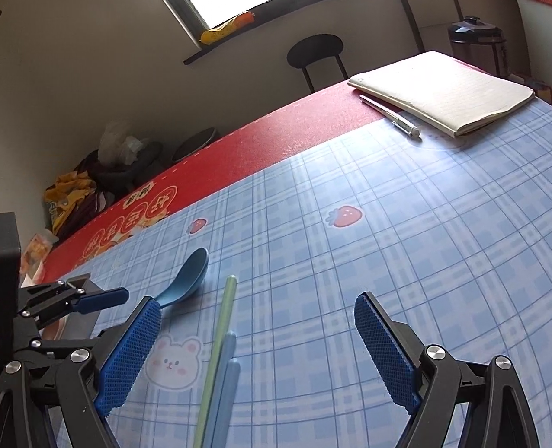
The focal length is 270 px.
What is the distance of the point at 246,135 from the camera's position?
17.98 inches

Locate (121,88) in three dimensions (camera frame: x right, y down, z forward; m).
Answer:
(-0.711, -0.648, 0.988)

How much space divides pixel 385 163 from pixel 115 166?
3.683 feet

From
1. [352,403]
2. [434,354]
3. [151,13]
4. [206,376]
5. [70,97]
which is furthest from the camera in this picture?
[70,97]

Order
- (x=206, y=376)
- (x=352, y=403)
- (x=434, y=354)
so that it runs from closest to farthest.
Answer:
(x=434, y=354) < (x=352, y=403) < (x=206, y=376)

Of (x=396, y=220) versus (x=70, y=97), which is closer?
(x=396, y=220)

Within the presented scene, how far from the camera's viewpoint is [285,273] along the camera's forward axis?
0.665ft

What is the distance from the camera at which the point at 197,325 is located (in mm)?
204

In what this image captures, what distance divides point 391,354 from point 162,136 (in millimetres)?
1326

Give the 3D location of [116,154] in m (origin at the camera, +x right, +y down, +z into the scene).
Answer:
(-0.687, -0.309, 0.987)

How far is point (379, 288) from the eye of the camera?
15.8cm

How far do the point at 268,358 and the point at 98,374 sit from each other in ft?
0.393

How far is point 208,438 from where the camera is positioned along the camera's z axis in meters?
0.123

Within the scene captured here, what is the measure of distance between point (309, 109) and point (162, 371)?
415 millimetres

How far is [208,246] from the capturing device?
0.898ft

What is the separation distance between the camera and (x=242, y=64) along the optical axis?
3.282 ft

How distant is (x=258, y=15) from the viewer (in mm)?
865

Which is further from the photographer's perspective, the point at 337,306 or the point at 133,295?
the point at 133,295

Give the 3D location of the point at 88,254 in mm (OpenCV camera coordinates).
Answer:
(-391, 63, 457)

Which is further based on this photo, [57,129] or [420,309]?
[57,129]

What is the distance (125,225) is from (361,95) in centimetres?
46.3

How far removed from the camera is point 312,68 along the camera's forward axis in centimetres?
99.9

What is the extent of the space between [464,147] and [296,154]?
20.0 cm
